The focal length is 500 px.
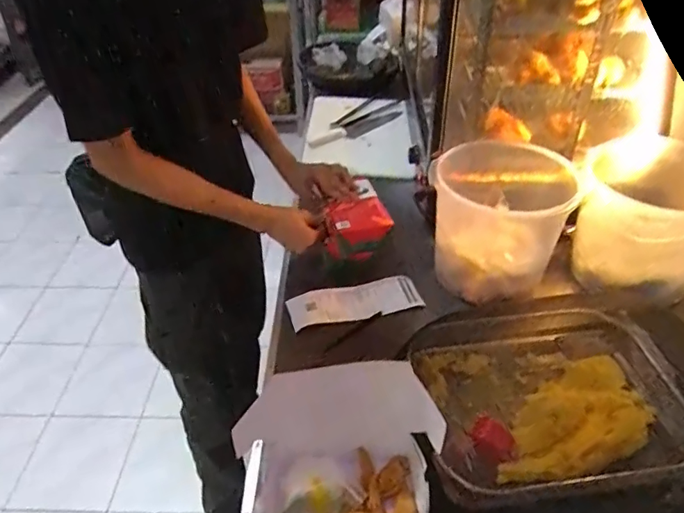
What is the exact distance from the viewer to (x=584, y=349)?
0.652 m

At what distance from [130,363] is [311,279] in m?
1.116

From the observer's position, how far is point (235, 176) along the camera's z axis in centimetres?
113.3

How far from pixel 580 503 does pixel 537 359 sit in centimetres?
24.4

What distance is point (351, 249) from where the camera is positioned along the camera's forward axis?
38.82 inches

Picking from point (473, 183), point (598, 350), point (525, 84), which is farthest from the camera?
point (473, 183)

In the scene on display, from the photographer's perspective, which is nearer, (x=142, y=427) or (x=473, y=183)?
(x=473, y=183)

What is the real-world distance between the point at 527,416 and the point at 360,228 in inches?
16.75

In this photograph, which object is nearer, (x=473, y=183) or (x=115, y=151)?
(x=115, y=151)

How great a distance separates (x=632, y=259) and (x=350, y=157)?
0.754m

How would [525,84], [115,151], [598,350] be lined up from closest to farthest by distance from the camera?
[598,350], [115,151], [525,84]

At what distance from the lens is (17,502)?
146.5 centimetres

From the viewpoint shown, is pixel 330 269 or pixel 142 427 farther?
pixel 142 427

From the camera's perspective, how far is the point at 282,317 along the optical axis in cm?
93.8

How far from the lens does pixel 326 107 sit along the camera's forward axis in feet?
4.609

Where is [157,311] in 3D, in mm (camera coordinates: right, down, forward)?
(-393, 116, 1064)

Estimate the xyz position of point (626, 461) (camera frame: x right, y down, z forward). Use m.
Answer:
(0.381, 0.274, 0.669)

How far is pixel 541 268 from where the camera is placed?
34.63 inches

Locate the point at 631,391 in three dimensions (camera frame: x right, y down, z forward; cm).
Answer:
(42.0, 19.6, 72.6)

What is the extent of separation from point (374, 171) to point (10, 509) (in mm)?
1431

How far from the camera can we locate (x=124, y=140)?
0.714 metres

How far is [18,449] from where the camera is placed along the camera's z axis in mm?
1635

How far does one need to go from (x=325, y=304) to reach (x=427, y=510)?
395 mm
